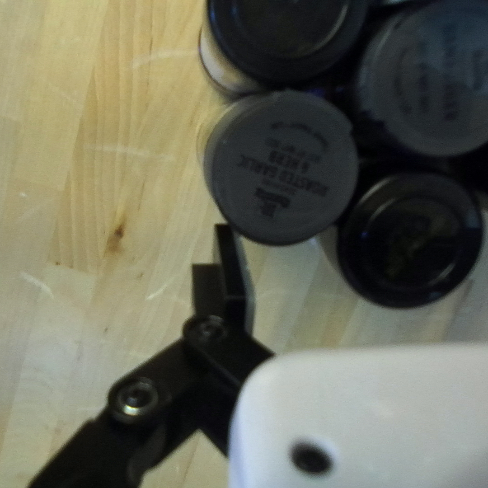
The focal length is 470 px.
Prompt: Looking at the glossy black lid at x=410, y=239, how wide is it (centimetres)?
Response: 4.4 cm

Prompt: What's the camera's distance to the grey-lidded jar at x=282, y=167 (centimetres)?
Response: 13.2 cm

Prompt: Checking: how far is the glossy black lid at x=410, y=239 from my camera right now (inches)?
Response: 5.6 in

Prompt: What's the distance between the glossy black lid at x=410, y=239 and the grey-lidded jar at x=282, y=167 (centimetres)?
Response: 4.7 cm

